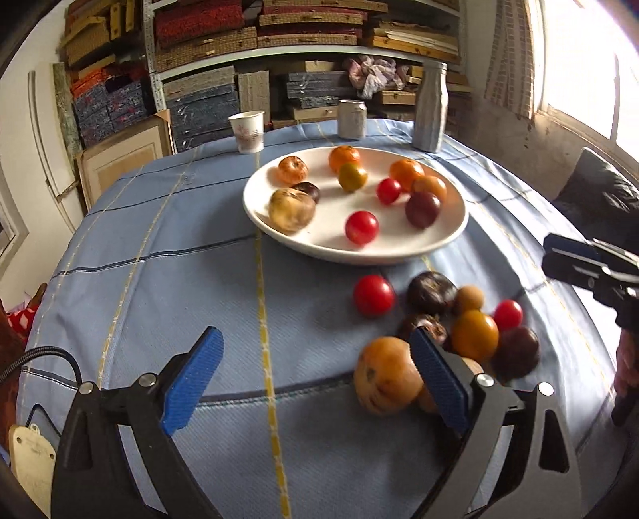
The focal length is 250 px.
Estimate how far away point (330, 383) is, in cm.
14.6
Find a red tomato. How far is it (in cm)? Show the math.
Position in the image: (374, 294)
Endpoints: (364, 277), (382, 314)
Apparent size = sqrt((382 - 364)^2 + (314 - 277)^2) = 41 px
Real size ≈ 3.0 cm
Depth = focal length * real size / apparent size = 250 * 3.0 / 41 = 18.3 cm
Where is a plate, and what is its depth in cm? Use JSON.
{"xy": [398, 242], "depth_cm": 22.8}
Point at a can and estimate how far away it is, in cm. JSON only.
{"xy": [351, 112], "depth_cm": 44.8}
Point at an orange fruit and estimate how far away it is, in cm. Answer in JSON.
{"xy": [340, 155], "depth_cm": 31.9}
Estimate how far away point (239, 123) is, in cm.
41.1
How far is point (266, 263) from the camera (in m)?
0.227
